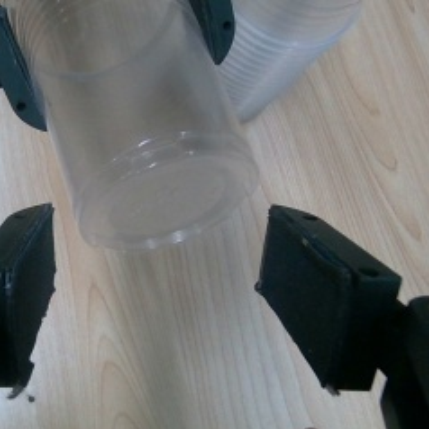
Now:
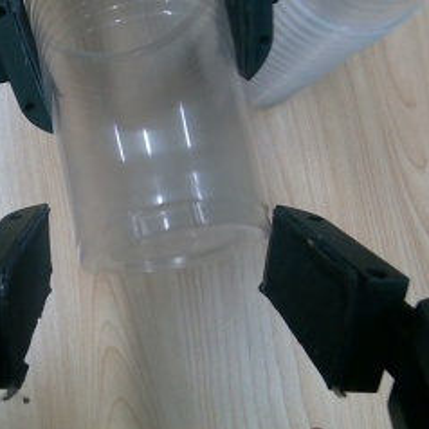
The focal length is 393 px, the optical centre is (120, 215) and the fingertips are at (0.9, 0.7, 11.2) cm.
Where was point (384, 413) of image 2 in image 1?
[378, 413]
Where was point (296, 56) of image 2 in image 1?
[258, 73]
